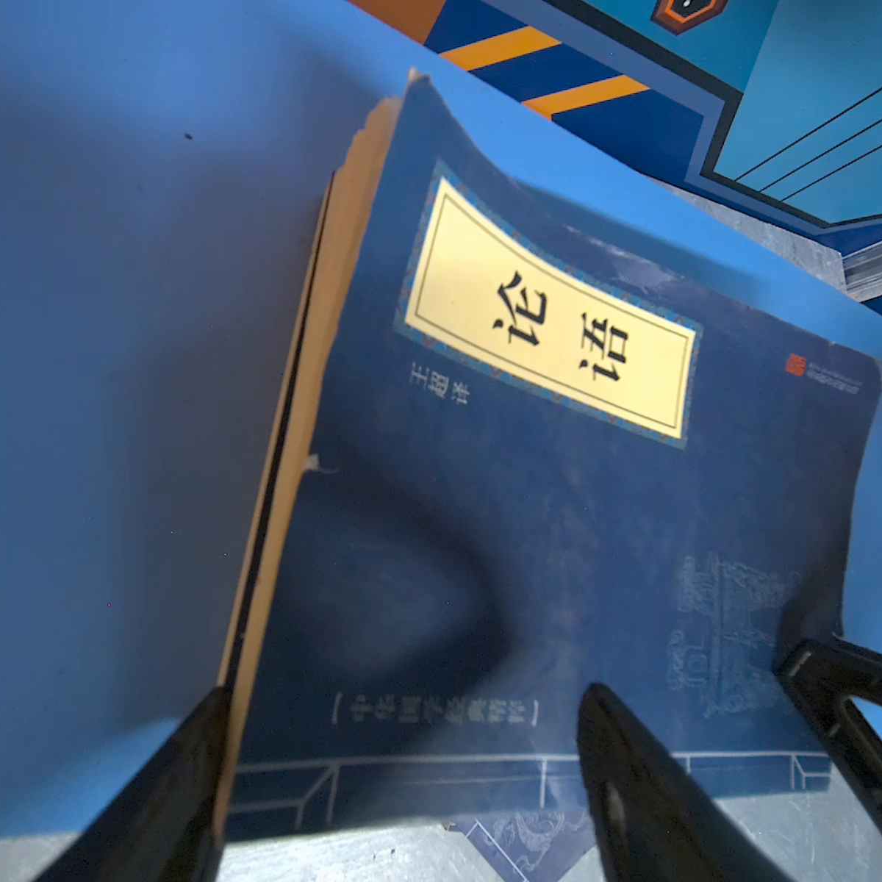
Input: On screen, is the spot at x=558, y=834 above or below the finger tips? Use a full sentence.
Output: The spot at x=558, y=834 appears below the finger tips in the photo.
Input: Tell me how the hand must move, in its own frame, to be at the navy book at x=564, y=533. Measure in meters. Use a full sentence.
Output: Expressed in the hand's own frame, the displacement to the navy book at x=564, y=533 is 0.040 meters right, 0.010 meters up and 0.040 meters forward.
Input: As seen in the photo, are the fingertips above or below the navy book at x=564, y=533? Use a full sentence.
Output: In the photo, the fingertips are below the navy book at x=564, y=533.
